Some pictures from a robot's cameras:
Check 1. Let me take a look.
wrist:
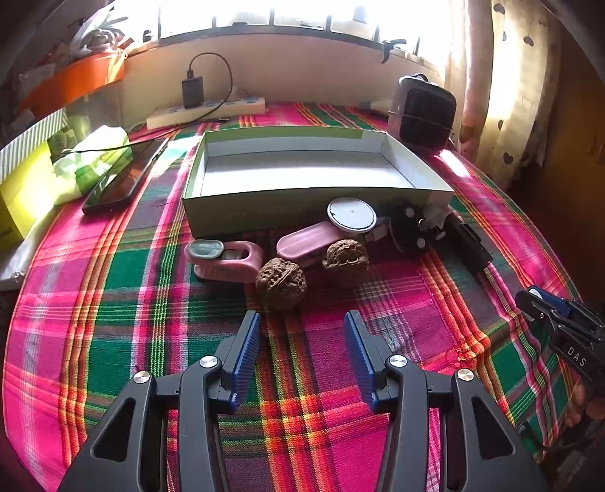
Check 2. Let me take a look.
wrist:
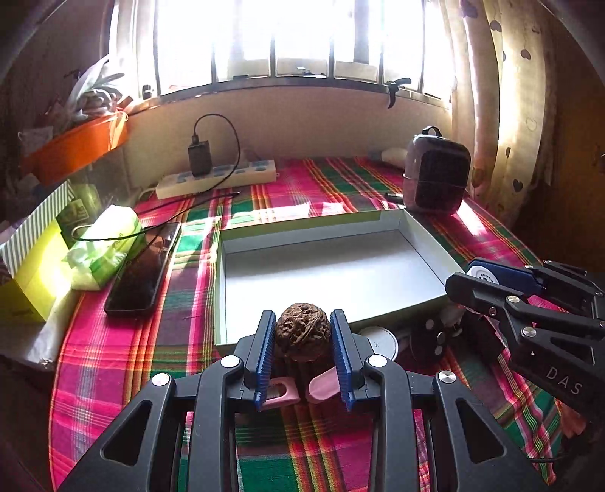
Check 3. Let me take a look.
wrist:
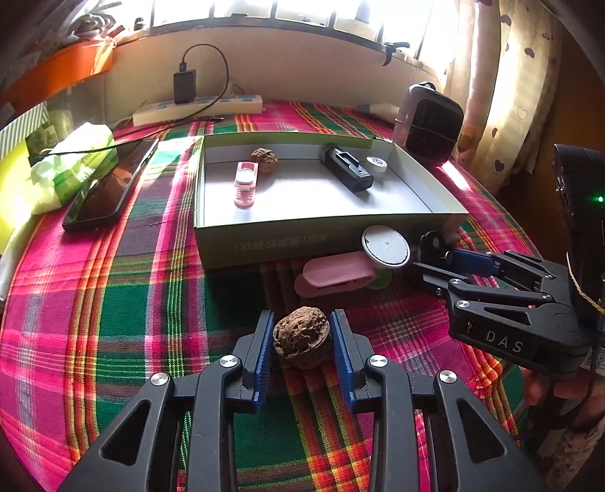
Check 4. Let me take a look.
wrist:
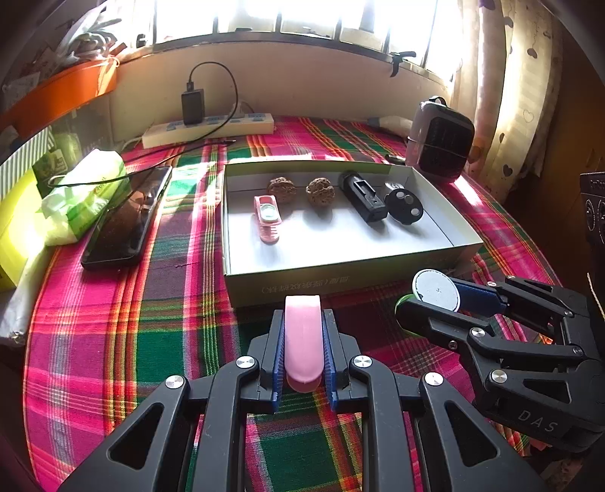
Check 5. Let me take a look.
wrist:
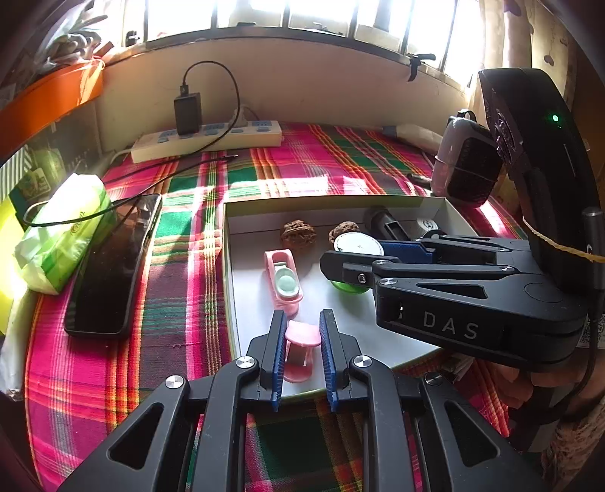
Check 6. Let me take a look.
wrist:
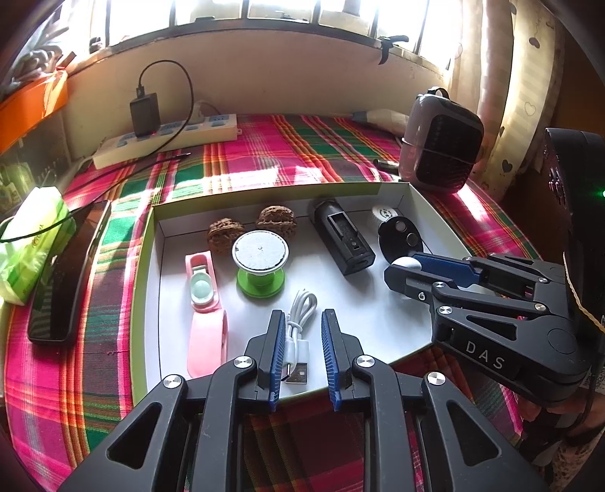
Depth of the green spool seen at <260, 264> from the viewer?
The depth is 0.13 metres.
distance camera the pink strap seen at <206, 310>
0.12 metres, roughly.
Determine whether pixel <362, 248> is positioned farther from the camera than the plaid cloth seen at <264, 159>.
nope
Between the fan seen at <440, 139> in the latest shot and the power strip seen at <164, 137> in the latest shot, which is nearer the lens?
That's the fan.
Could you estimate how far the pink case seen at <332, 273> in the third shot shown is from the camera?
0.13 metres.
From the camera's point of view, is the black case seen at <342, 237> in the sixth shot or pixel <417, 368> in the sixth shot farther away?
The black case seen at <342, 237> in the sixth shot, it's more distant.
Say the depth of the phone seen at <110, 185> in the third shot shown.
Roughly 0.17 metres from the viewpoint.
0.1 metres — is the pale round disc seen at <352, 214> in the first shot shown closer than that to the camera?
nope
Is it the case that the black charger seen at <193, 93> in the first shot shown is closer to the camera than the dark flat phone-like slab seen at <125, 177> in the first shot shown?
nope
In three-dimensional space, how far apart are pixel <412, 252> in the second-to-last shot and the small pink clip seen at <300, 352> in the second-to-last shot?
0.09 metres or so.
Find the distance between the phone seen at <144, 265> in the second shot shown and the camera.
Roughly 0.24 metres from the viewpoint.
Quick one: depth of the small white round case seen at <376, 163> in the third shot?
The small white round case seen at <376, 163> in the third shot sits about 0.25 metres away.
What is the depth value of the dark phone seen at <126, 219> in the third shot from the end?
Close to 0.19 metres.
